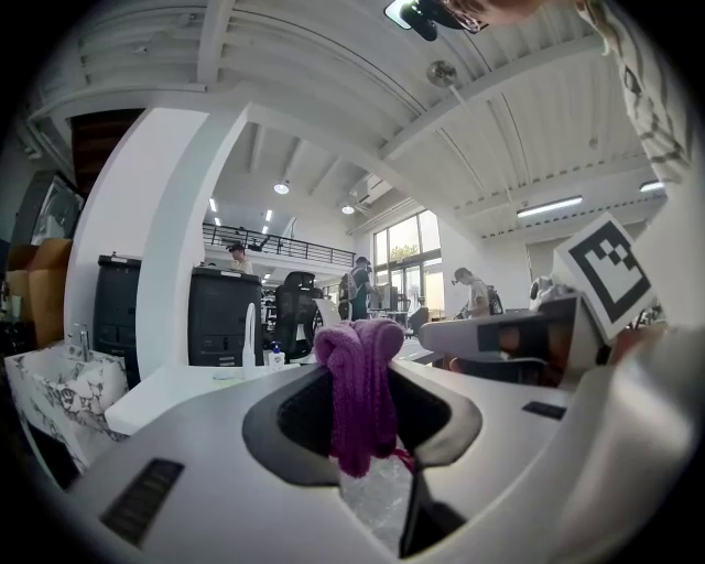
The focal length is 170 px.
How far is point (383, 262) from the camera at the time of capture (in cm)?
686.6

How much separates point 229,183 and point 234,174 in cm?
35.7

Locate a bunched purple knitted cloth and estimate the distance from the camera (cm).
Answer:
[358,387], 7.6 cm

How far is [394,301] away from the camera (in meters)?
2.539

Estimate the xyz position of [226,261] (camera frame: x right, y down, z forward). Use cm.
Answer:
(-392.8, -58.3, 433.7)

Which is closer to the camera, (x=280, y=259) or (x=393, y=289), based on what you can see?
(x=393, y=289)

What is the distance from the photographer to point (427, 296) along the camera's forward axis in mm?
5237

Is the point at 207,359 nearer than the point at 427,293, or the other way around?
the point at 207,359

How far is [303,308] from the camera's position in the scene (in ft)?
5.069

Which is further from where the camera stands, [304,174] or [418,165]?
[304,174]

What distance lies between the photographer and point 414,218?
573.8 centimetres

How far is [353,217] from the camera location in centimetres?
759.7

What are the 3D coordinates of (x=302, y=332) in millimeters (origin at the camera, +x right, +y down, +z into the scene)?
(-509, 501, 1536)

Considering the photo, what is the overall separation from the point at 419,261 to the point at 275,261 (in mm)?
5058

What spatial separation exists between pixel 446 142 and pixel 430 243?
418.4 centimetres

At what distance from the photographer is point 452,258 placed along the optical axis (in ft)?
14.633

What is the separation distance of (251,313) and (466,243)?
5.159 metres

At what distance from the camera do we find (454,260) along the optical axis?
4.407 meters
